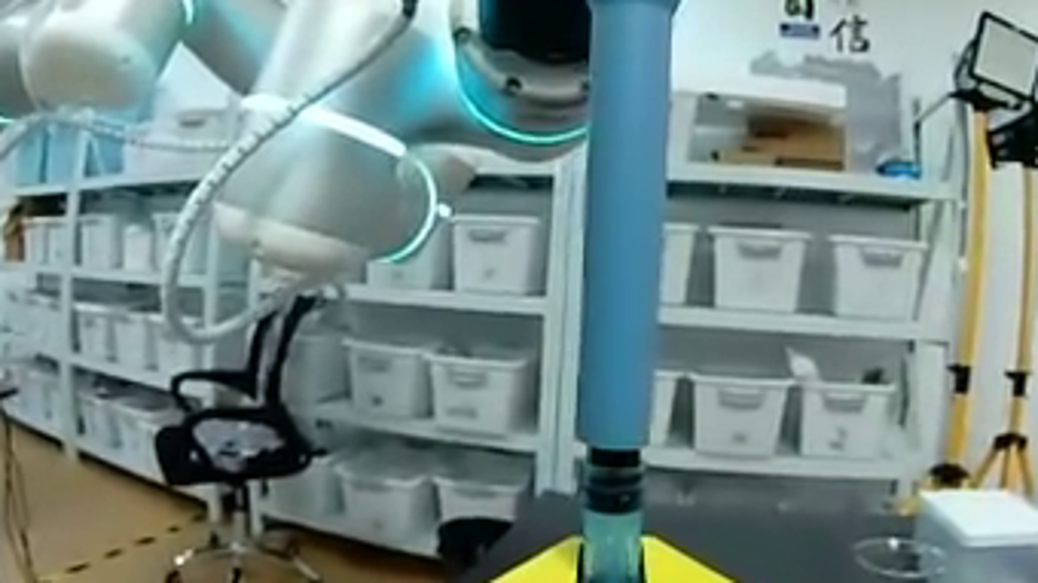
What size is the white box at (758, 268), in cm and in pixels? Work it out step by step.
True size ≈ 24.8 cm
Opposite edges: (715, 268), (801, 268)
Size in the image = 801 - 715 = 86 px
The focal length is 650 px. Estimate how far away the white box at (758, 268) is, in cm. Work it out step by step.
Distance from the camera = focal length · true size / size in the image = 650 · 24.8 / 86 = 187.4 cm
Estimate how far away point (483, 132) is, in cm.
36.0
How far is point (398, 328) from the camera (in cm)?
237.2
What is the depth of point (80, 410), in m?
2.352
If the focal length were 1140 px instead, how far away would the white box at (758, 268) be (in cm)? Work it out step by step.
Distance from the camera = focal length · true size / size in the image = 1140 · 24.8 / 86 = 328.7 cm
